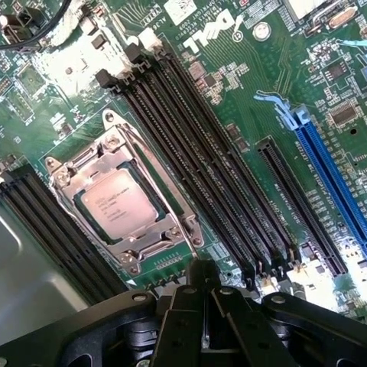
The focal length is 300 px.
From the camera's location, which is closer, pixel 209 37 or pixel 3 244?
pixel 209 37

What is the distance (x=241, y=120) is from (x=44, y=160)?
134mm

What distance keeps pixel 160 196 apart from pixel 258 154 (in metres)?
0.063

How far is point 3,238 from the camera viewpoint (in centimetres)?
21.9

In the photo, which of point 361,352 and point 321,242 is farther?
point 321,242

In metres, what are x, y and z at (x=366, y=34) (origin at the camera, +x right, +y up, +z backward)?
(0.082, 0.067, -0.136)

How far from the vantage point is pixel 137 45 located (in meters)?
0.159

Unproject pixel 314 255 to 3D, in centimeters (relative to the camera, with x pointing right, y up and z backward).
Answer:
(8.0, -4.4, -18.3)

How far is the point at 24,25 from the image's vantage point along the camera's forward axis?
6.24 inches

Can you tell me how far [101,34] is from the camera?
0.534ft

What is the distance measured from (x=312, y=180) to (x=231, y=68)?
75 mm

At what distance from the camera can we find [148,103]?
0.166 meters

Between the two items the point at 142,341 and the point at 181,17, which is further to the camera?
the point at 181,17

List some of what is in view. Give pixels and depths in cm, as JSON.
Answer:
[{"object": "cpu", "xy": [118, 203], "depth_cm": 19.2}]

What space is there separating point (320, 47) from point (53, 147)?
0.541 ft

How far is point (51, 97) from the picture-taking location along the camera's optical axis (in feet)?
0.604

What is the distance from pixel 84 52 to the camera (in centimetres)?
16.9

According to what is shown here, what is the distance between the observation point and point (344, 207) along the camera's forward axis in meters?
0.158
